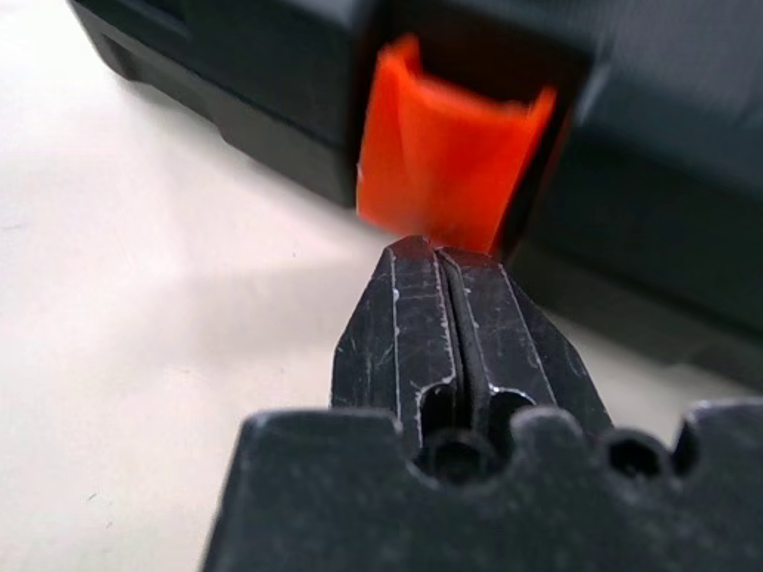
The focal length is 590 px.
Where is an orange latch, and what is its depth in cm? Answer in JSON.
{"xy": [447, 152], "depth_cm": 8.5}
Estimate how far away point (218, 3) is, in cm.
9.6
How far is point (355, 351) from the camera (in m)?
0.068
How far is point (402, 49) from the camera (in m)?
0.087
